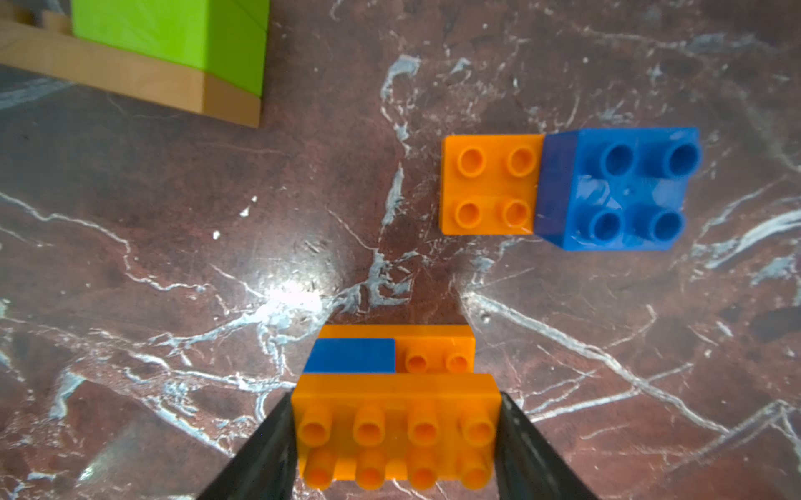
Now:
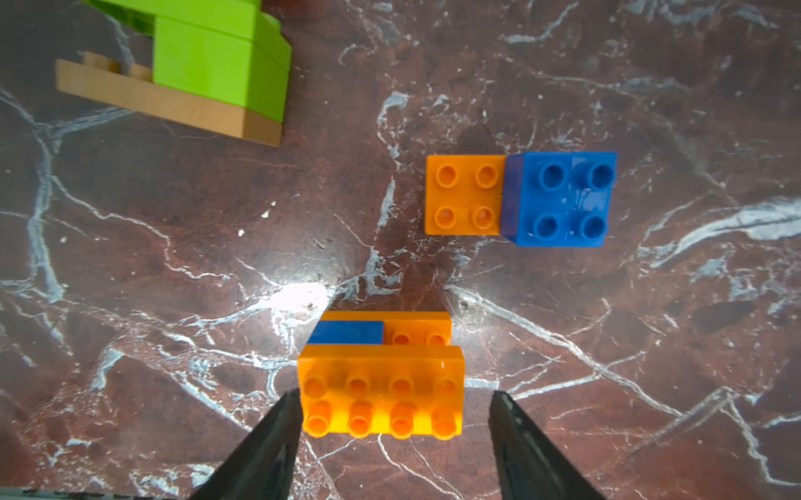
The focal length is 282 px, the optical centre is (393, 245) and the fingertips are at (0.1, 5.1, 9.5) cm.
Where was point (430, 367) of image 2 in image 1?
[458, 404]
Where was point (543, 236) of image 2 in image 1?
[600, 237]
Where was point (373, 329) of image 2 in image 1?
[383, 352]
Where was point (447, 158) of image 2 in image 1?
[472, 139]
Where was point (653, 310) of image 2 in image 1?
[705, 317]
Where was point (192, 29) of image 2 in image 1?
out of view
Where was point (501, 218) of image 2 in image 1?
[536, 214]
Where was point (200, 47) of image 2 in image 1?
out of view
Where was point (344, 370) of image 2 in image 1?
[352, 407]
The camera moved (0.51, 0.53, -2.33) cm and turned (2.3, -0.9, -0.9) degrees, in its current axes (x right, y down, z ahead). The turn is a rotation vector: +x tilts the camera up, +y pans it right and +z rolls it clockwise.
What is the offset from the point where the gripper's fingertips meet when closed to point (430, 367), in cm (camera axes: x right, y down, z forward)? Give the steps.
Match in image 1: (458, 404)
Lens distortion: small
Without the rotation = (458, 404) rotated by (-2.3, 0.9, 0.9) degrees = (462, 421)
Shift in y = 421 − 367 = 54 px
Pixels from centre = 421 − 245 = 176 px
Depth = (focal length × move down − pixels from centre × move ahead) ÷ shift = (282 × 0.53 − 176 × (-2.33)) ÷ 54 = (149.46 − (-410.08)) ÷ 54 = 559.54 ÷ 54 = 10.4 cm
Right of the camera ≈ 1.4 cm
Down from the camera ≈ 4.2 cm
Offset = (right, down, depth) − fingertips = (1.4, 4.2, 10.4) − (0.1, 5.1, 9.5) = (1.3, -0.9, 0.9) cm
Would closing now pinch that exact spot? maybe
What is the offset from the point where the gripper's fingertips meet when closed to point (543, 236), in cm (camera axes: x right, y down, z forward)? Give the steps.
Match in image 1: (600, 237)
Lens distortion: small
Without the rotation = (600, 237) rotated by (-2.3, 0.9, 0.9) degrees = (607, 252)
Shift in x = 607 − 543 = 64 px
Pixels from centre = 607 − 393 = 214 px
Depth = (focal length × move right − pixels from centre × move ahead) ÷ shift = (282 × 0.51 − 214 × (-2.33)) ÷ 64 = (143.82 − (-498.62)) ÷ 64 = 642.44 ÷ 64 = 10.0 cm
Right of the camera = (x − centre x) × depth ÷ focal length = (543 − 393) × 10.0 ÷ 282 = 5.3 cm
Down from the camera = (y − centre y) × depth ÷ focal length = (236 − 245) × 10.0 ÷ 282 = -0.3 cm
Offset = (right, down, depth) − fingertips = (5.3, -0.3, 10.0) − (0.1, 5.1, 9.5) = (5.2, -5.4, 0.5) cm
Would closing now pinch that exact spot? no
